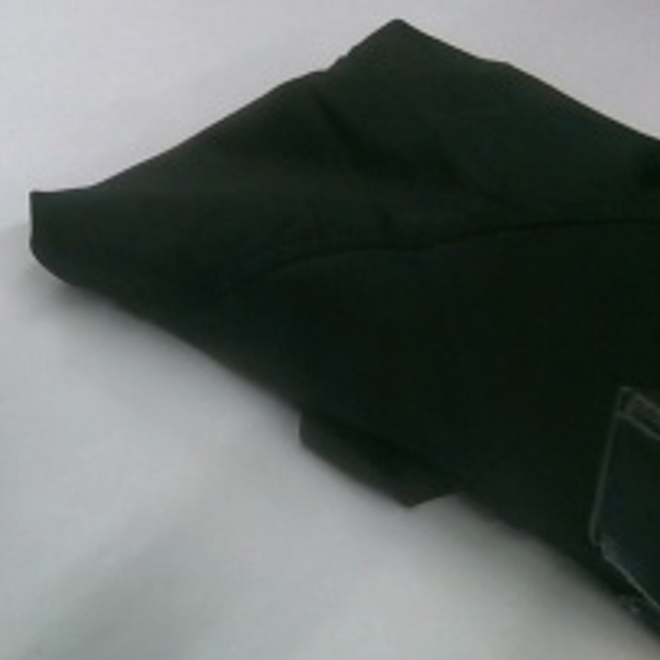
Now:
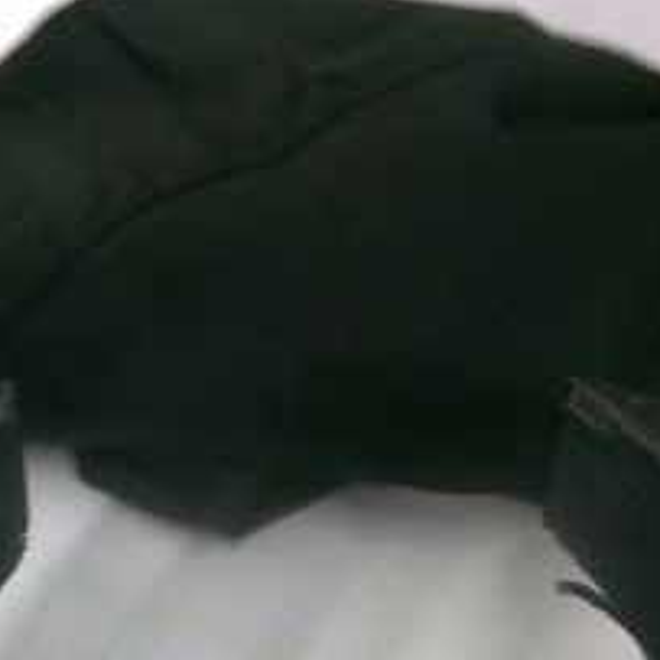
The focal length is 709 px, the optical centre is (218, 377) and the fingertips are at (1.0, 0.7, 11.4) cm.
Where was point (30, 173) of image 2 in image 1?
[240, 199]
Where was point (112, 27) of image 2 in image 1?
[330, 105]
